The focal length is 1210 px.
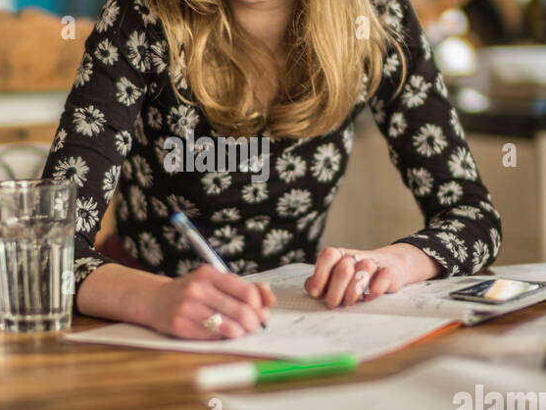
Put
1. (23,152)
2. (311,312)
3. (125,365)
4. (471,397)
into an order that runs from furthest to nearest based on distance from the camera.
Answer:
(23,152) → (311,312) → (125,365) → (471,397)

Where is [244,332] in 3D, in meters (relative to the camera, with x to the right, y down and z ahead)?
(-0.02, 0.10, 0.93)

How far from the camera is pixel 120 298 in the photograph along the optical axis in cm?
102

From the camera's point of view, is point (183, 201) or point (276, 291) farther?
point (183, 201)

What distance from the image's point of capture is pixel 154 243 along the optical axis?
1.58 meters

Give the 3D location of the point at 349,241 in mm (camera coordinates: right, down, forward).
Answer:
(186, 90, 2979)

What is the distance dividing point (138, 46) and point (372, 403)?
0.81 metres

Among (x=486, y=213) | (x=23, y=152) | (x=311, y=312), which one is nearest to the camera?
(x=311, y=312)

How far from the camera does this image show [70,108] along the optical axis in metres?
1.35

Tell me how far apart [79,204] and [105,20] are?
0.98 feet

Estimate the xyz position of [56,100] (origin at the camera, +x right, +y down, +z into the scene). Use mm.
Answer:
(-526, -254, 2921)

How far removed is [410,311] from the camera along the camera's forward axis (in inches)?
40.5

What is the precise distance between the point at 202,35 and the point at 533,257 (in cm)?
110

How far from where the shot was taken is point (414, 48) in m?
1.55

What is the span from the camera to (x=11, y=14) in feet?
5.05

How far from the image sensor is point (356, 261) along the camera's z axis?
1.09m

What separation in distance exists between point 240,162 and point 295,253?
0.15 metres

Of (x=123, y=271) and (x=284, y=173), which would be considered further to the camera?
(x=284, y=173)

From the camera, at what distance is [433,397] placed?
737 mm

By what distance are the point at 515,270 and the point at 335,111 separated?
1.11 ft

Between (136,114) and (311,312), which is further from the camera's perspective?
(136,114)

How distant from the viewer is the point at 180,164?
5.02ft

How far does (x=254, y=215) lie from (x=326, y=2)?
29 cm
